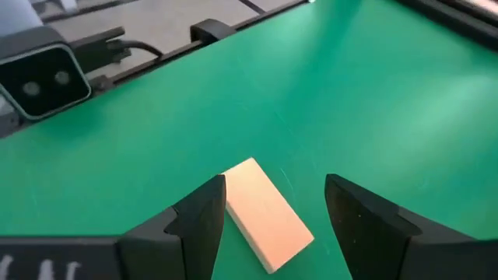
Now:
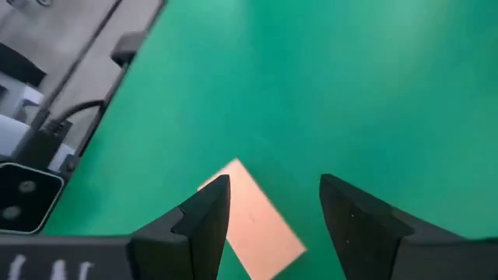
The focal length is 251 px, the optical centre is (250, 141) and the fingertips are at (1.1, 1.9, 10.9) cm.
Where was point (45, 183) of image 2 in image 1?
[75, 84]
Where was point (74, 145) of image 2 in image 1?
[117, 71]
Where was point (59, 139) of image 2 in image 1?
[112, 59]
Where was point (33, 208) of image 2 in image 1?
[49, 97]
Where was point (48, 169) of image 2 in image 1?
[85, 75]
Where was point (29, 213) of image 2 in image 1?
[44, 101]
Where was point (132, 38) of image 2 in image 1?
[219, 27]
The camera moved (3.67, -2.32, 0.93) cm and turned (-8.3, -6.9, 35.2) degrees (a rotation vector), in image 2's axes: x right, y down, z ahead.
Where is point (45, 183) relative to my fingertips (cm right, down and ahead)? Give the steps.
Match in image 1: (75, 84)
Lens distortion: small
Without the rotation = (75, 84) rotated by (8.3, 6.9, -35.2) degrees = (103, 150)
Disparity in x = 103 - 45 = 58 px
Pixels from centre = 103 - 250 = -147 px
Depth = (focal length * move right - pixels from centre * move ahead) / disparity = (251 * 3.67 - (-147) * 0.93) / 58 = (921.17 - (-136.71)) / 58 = 1057.88 / 58 = 18.2 cm
Right of the camera ≈ -15.1 cm
Down from the camera ≈ 3.1 cm
Offset = (right, down, depth) - fingertips = (-15.1, 3.1, 18.2) - (1.1, 1.9, 10.9) = (-16.2, 1.2, 7.3) cm
Between the fingers? no
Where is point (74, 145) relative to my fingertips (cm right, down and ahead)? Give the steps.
Match in image 1: (117, 71)
Lens distortion: small
Without the rotation = (117, 71) rotated by (8.3, 6.9, -35.2) degrees = (124, 118)
Disparity in x = 124 - 74 = 50 px
Pixels from centre = 124 - 250 = -126 px
Depth = (focal length * move right - pixels from centre * move ahead) / disparity = (251 * 3.67 - (-126) * 0.93) / 50 = (921.17 - (-117.18)) / 50 = 1038.35 / 50 = 20.8 cm
Right of the camera ≈ -14.8 cm
Down from the camera ≈ 0.3 cm
Offset = (right, down, depth) - fingertips = (-14.8, 0.3, 20.8) - (1.1, 1.9, 10.9) = (-15.9, -1.6, 9.9) cm
Between the fingers? no
